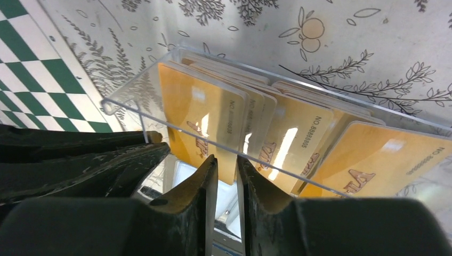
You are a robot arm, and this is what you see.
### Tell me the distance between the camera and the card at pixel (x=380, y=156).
12.2 cm.

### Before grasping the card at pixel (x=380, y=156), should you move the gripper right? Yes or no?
Yes.

